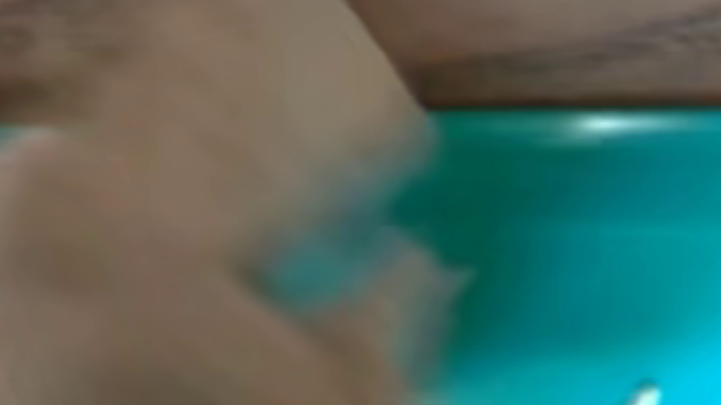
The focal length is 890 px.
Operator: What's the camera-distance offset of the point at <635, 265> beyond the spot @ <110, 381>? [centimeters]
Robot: I'd say 2.8 cm.
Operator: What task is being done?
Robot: The view is too blurry and close up to tell what task is being done.
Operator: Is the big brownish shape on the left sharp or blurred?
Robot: It is blurred.
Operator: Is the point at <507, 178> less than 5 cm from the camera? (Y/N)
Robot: N
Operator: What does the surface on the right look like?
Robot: A shiny, smooth teal surface
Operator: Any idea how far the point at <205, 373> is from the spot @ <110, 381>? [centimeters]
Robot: Approximately 0.9 cm.
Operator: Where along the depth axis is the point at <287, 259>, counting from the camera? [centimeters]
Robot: It's 9.5 cm away.
